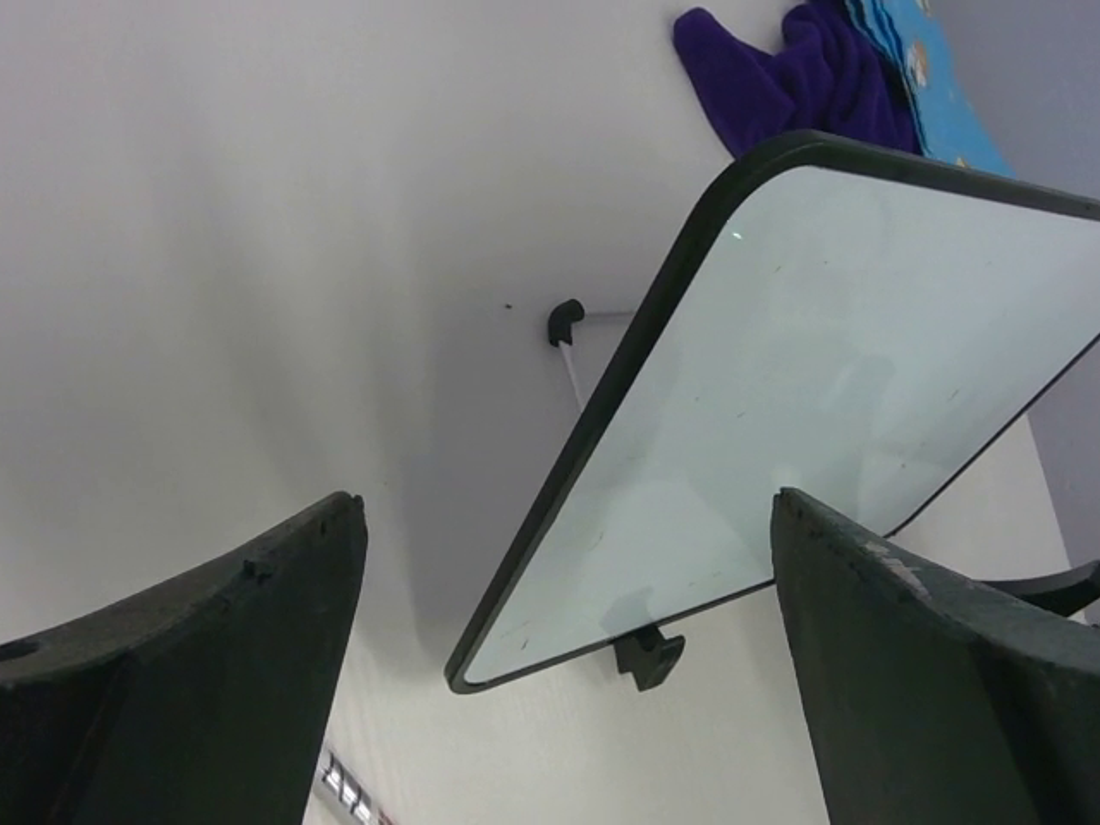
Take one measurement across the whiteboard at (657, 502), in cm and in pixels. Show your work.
Physical span: about 22.0 cm
Endpoints: (465, 691), (991, 178)
Span in the image = sqrt((991 - 465)^2 + (691 - 178)^2) = 735 px
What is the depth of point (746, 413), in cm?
20.9
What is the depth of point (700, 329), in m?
0.165
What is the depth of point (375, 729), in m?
0.255
